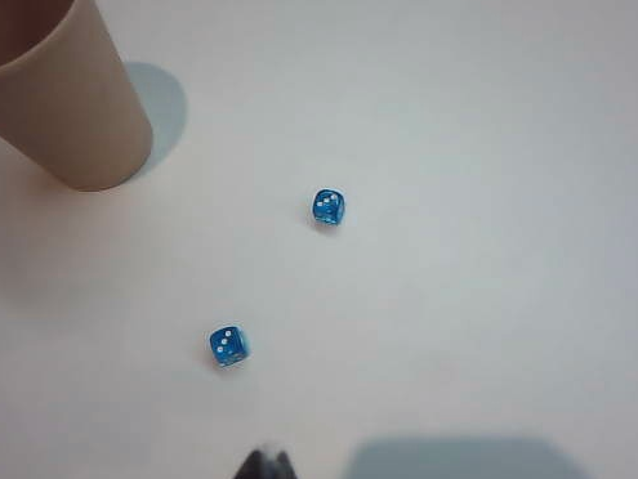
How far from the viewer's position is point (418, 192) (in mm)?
266

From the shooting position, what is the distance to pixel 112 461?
232 mm

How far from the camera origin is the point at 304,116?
293 millimetres

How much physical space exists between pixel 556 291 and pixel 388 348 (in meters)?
0.071

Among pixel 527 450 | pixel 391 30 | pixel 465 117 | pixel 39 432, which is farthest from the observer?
pixel 391 30

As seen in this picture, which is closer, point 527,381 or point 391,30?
point 527,381

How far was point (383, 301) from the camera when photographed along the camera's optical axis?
245 mm

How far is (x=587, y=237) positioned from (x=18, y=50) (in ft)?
0.865

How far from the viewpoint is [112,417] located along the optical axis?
240 millimetres

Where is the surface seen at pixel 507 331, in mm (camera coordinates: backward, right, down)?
(-233, 75, 36)

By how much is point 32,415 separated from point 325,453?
0.122m

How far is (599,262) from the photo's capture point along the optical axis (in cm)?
24.0

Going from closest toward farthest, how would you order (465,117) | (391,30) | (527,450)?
(527,450) → (465,117) → (391,30)

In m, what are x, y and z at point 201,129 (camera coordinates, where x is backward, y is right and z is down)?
(-0.299, -0.060, -0.056)

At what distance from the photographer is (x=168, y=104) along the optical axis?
1.014 feet

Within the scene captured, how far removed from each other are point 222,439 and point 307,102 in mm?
165

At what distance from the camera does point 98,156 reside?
26.6 centimetres

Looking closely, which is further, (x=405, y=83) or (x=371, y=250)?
(x=405, y=83)

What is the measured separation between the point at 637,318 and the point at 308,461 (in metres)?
0.138

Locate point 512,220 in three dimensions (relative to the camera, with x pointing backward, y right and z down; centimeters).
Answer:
(-25.3, 8.4, -0.8)

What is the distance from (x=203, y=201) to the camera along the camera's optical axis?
27.9 centimetres

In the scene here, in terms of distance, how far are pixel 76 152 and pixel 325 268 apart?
120 millimetres
